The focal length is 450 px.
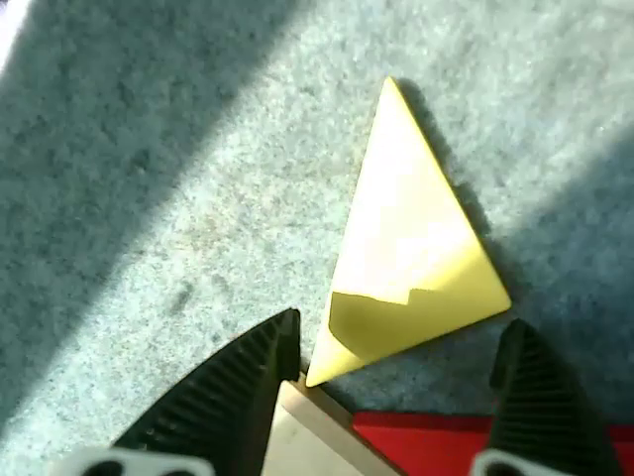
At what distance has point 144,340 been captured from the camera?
16.2 centimetres

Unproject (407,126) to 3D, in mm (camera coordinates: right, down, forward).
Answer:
(21, -30, 118)

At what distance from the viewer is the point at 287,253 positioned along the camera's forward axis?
0.458 ft

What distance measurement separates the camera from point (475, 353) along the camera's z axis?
0.446ft

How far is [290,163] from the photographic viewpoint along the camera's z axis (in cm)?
13.1

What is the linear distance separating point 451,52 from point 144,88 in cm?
8.8

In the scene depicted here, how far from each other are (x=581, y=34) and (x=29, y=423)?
0.789 ft

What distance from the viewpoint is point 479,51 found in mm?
112

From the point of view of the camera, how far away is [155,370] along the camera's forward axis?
0.541 feet

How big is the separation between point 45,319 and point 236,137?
0.350ft

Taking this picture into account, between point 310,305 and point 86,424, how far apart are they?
0.113 meters

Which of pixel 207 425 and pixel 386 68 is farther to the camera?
pixel 386 68

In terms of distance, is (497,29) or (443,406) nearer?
(497,29)

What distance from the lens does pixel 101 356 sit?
0.168 metres

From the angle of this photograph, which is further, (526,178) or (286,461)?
(286,461)

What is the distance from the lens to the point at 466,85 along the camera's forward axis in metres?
0.115

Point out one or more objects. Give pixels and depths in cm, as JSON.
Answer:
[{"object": "yellow triangle", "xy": [406, 248], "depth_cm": 12.8}]

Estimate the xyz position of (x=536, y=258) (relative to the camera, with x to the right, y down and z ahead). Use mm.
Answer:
(57, 6, 124)
